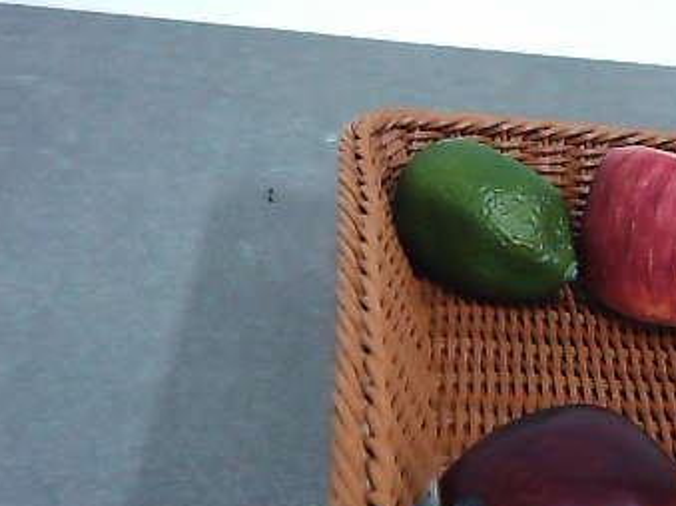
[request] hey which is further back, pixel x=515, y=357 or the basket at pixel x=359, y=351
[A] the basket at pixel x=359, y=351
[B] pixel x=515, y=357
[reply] B
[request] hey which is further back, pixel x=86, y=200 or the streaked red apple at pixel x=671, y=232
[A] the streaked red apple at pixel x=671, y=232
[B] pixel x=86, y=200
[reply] B
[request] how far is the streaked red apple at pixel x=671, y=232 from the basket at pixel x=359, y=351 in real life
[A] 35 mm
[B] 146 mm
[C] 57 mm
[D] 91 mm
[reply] B
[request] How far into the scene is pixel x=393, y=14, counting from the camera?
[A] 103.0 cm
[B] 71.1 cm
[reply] B
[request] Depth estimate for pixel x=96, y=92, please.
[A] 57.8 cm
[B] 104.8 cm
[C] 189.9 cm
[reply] A
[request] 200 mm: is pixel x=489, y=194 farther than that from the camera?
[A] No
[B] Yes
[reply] B
